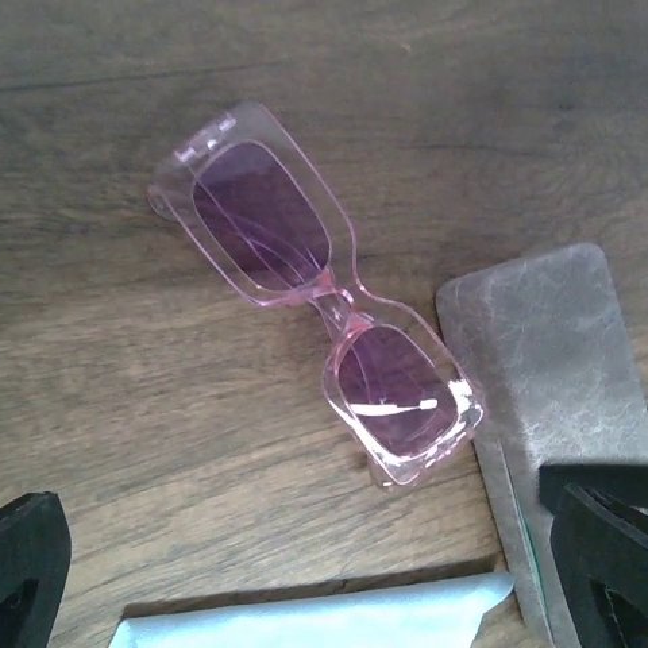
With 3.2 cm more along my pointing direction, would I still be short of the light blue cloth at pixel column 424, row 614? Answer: Yes.
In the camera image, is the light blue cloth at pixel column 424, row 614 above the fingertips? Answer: No.
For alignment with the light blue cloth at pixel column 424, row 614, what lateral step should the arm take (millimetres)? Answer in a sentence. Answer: Relative to the jaws, the side-to-side position of the light blue cloth at pixel column 424, row 614 is 45 mm to the right.
